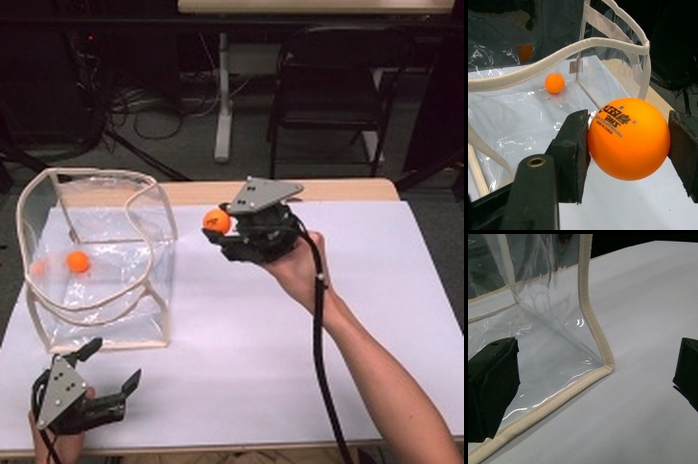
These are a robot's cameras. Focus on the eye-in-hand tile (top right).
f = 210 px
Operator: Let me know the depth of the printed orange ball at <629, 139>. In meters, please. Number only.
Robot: 0.070
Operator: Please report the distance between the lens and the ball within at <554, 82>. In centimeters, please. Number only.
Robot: 42.9
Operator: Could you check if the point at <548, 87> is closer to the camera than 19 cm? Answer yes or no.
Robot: no
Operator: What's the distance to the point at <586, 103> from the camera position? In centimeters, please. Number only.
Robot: 44.5
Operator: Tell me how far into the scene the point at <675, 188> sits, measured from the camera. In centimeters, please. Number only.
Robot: 33.1
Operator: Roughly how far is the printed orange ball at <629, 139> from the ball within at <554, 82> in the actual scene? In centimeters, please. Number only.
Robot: 37.3
